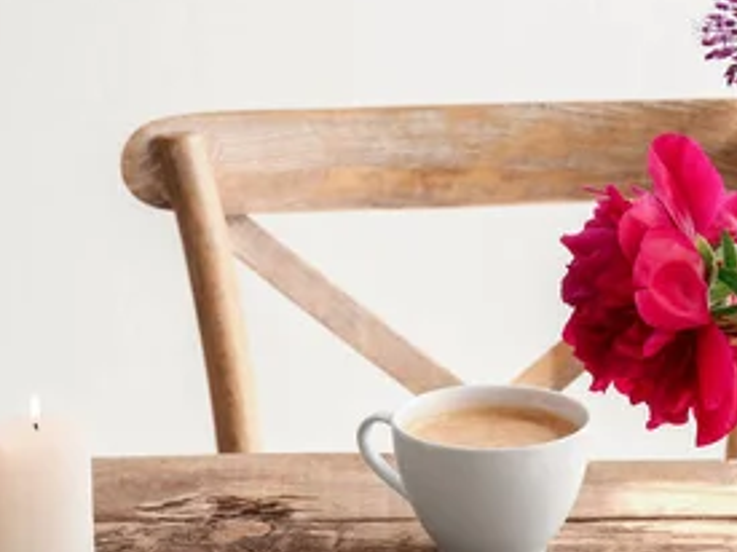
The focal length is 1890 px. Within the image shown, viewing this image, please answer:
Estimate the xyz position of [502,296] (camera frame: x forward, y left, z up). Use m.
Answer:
(2.20, -0.16, -0.02)

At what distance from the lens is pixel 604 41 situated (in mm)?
2110

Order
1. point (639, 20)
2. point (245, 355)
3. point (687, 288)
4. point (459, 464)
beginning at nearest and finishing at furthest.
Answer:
point (687, 288) → point (459, 464) → point (245, 355) → point (639, 20)

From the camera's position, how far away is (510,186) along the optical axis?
1419 mm

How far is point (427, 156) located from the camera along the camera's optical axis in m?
1.42

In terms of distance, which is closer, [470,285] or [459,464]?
[459,464]

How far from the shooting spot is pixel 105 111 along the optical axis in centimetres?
215

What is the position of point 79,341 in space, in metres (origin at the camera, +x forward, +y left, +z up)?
(2.23, 0.33, -0.08)

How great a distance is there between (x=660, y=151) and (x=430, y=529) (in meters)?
0.27

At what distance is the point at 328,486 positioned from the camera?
3.55 feet

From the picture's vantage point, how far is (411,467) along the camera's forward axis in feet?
3.07

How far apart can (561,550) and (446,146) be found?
501 mm

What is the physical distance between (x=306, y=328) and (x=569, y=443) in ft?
4.20

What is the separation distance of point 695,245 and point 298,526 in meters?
0.34

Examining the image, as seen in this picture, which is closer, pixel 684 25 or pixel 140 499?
pixel 140 499

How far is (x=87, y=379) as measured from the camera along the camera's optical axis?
88.2 inches

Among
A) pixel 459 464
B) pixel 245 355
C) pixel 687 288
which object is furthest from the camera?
pixel 245 355

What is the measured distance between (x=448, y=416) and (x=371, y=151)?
460 millimetres

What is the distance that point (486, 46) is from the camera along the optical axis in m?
2.11

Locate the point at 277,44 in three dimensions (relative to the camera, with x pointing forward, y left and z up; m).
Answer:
(2.12, 0.10, 0.26)

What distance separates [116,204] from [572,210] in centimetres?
52

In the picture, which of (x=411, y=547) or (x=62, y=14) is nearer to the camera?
(x=411, y=547)

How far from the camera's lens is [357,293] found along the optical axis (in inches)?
86.0
